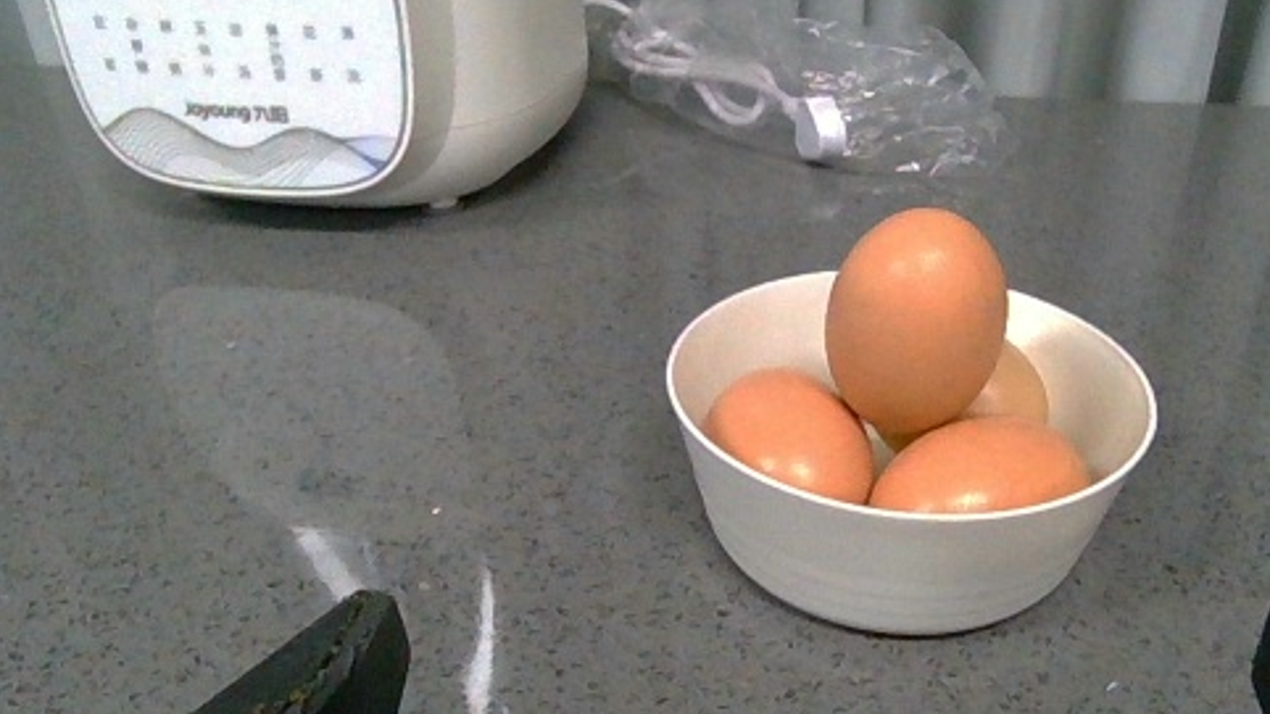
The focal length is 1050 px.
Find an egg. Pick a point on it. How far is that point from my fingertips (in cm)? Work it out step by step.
Where the fingertips would meet: pixel (809, 626), depth ~ 10.0 cm
Egg: pixel (773, 417), depth ~ 25.6 cm
Ahead = object depth - fingertip depth = 25.6 - 10.0 = 15.6 cm
Right of the fingertips ~ 0.3 cm
Down from the fingertips ~ -1.6 cm
Total distance = sqrt(ahead**2 + right**2 + down**2) = sqrt(15.6**2 + 0.3**2 + (-1.6)**2) = 15.7 cm
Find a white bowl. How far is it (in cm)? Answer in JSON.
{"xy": [862, 567], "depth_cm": 22.8}
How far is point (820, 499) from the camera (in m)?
0.218
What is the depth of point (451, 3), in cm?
41.4
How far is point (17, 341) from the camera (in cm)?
37.2
